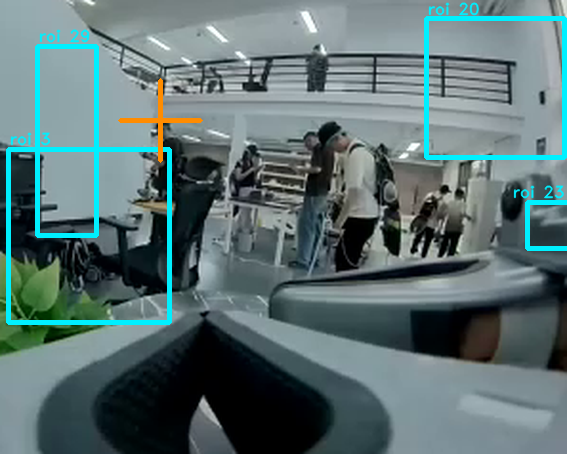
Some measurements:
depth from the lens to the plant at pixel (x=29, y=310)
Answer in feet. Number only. 0.8
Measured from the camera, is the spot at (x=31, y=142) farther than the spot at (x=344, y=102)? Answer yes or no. no
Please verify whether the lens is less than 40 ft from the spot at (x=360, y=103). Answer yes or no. yes
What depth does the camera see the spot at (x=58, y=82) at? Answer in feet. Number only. 8.3
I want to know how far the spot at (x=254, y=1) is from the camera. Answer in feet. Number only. 18.2
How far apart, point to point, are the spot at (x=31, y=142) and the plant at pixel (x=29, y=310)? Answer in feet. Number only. 11.4
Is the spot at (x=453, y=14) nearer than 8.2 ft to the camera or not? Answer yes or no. no
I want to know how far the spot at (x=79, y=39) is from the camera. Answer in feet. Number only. 8.7
